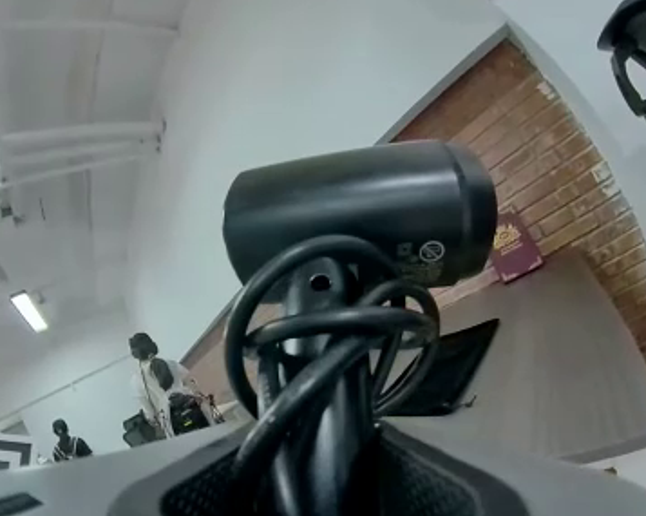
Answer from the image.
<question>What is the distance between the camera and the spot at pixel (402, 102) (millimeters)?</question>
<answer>Around 870 millimeters.</answer>
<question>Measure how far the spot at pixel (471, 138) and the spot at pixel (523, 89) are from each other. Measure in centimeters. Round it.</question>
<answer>Around 25 centimeters.</answer>
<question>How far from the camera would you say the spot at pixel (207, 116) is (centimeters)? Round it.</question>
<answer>Around 152 centimeters.</answer>
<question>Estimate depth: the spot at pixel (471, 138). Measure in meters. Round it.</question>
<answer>Around 0.89 meters.</answer>
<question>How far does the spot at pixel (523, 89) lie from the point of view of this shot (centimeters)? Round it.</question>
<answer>Around 73 centimeters.</answer>
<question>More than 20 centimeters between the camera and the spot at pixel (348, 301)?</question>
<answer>No.</answer>
